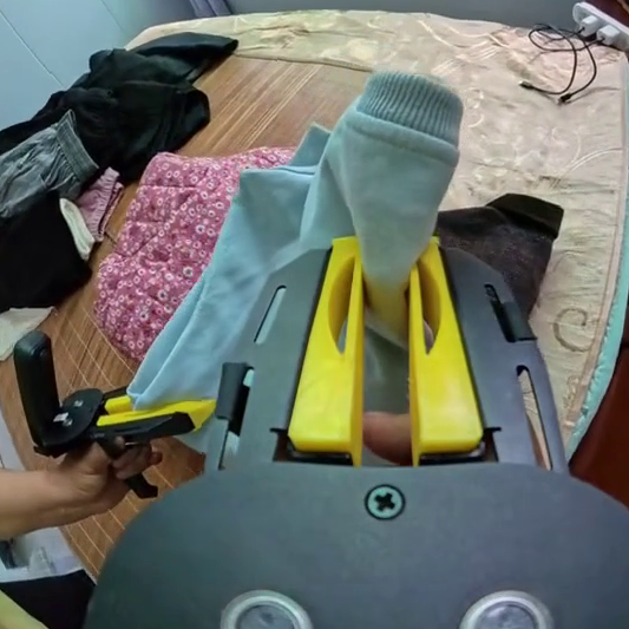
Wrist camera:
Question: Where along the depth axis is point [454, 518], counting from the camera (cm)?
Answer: 4.5 centimetres

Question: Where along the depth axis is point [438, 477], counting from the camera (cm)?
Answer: 5.1 centimetres

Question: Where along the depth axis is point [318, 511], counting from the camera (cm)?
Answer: 5.1 centimetres

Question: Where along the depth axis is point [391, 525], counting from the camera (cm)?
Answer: 4.7 centimetres

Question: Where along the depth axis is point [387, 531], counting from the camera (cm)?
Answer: 4.7 centimetres

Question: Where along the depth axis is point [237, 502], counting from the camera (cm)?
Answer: 5.4 centimetres

